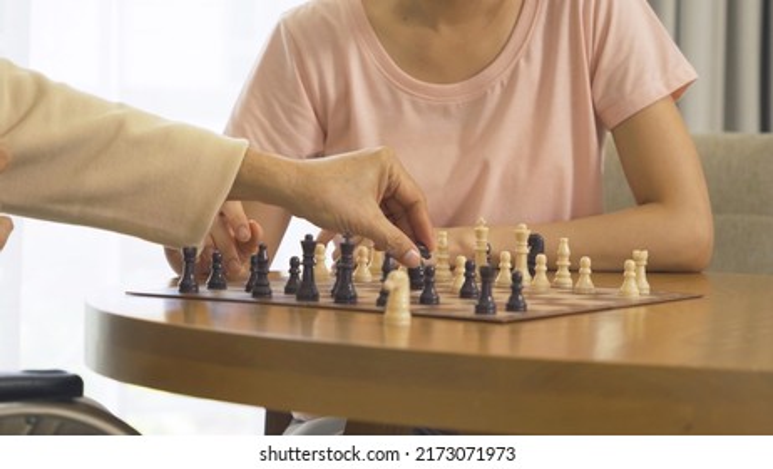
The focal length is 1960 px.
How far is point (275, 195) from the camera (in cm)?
171.0
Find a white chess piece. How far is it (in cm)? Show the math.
Pixel: (522, 252)
Opposite edges: (521, 223), (526, 285)
Size in pixels = √((526 − 521)² + (285 − 223)²) = 62 px
Real size ≈ 6.4 cm
Depth = focal length × real size / size in pixels = 1960 × 6.4 / 62 = 202.3 cm
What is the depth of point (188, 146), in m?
1.662
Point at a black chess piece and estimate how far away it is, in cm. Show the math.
Pixel: (345, 275)
Opposite edges: (343, 304), (348, 237)
Size in pixels = √((348 − 343)² + (304 − 237)²) = 67 px
Real size ≈ 5.9 cm
Depth = focal length × real size / size in pixels = 1960 × 5.9 / 67 = 172.6 cm
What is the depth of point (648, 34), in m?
2.467
